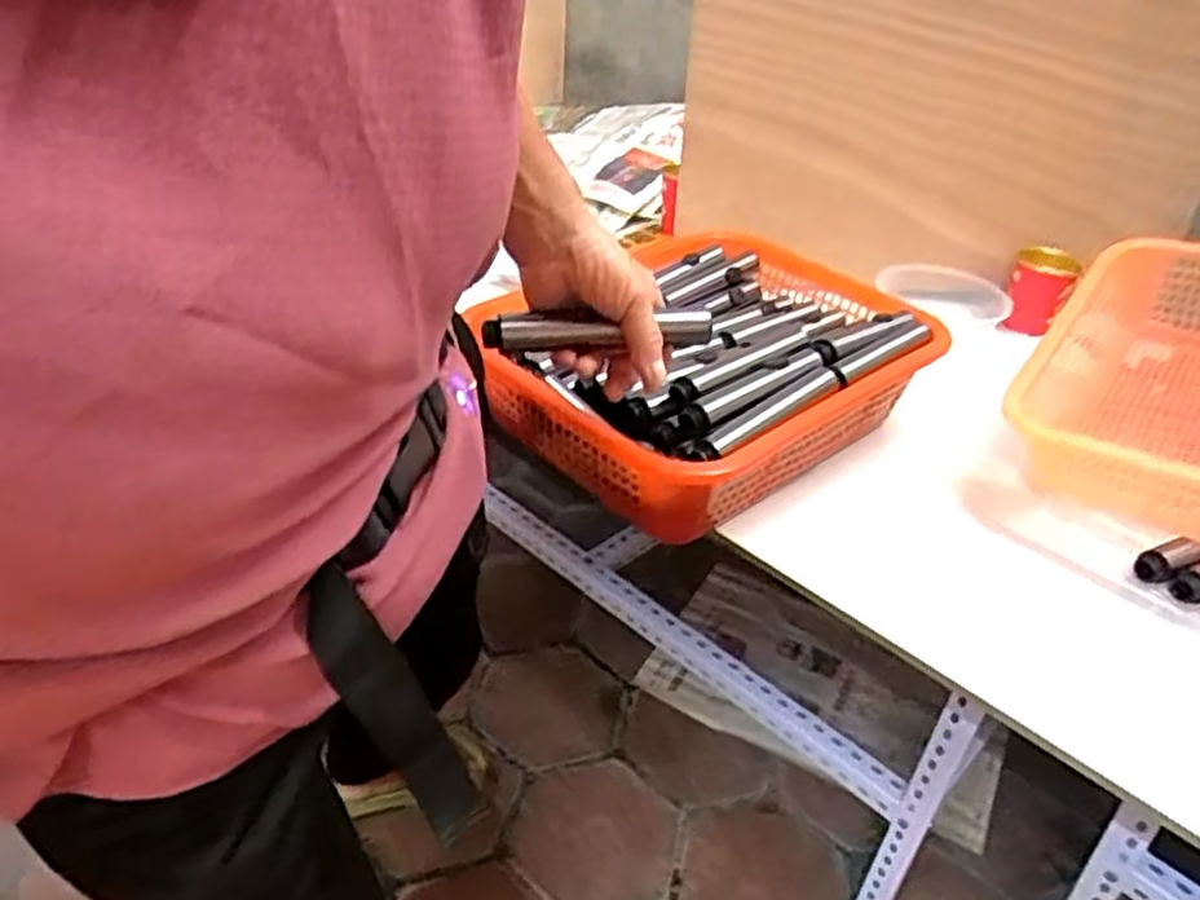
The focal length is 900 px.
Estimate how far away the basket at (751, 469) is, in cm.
79.8
